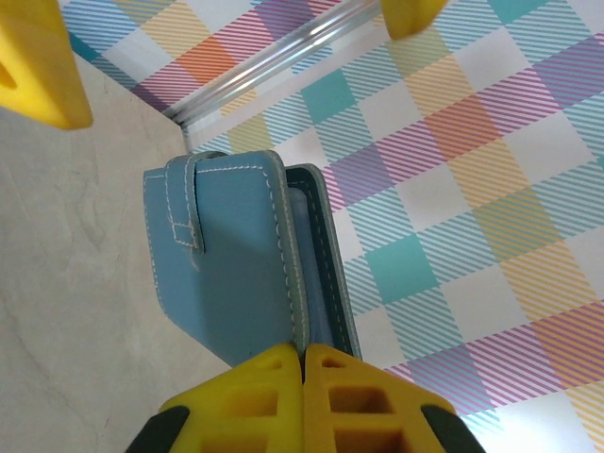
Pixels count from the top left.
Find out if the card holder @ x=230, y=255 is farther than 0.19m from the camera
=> no
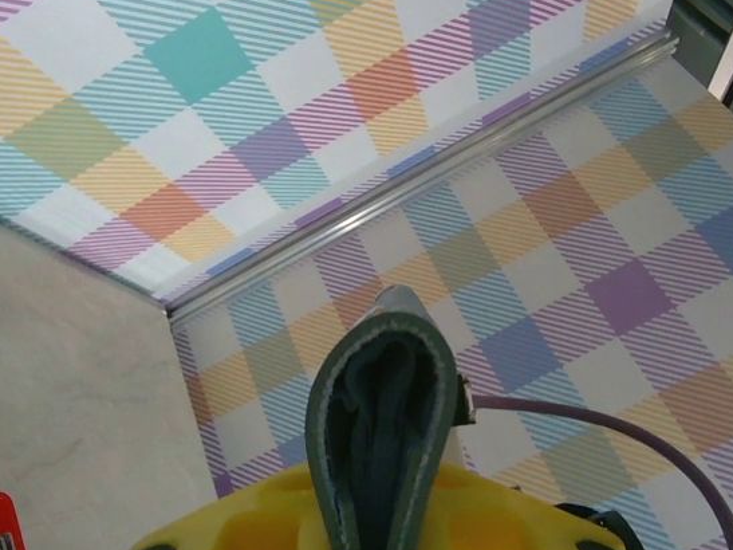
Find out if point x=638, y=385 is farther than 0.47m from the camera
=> yes
